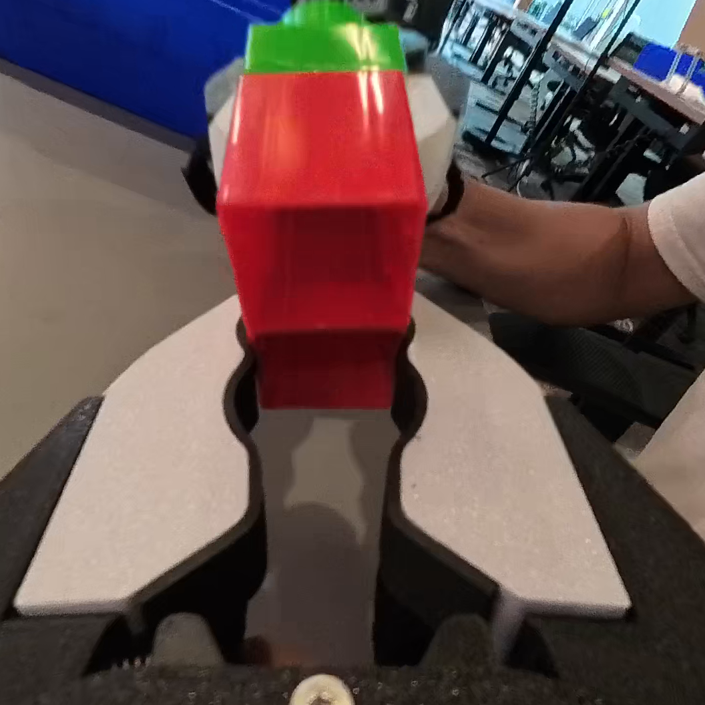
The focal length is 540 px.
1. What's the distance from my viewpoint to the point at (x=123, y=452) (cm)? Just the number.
8.0
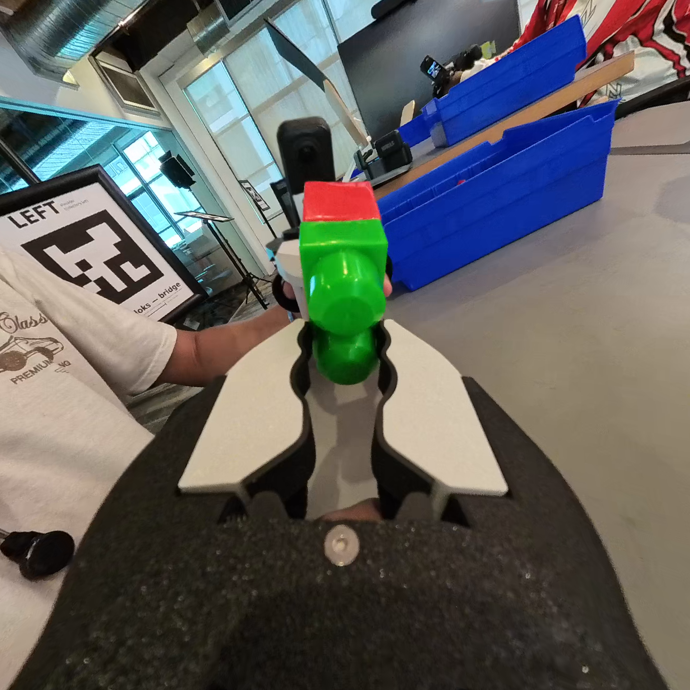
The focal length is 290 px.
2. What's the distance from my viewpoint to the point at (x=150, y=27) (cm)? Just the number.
317.8
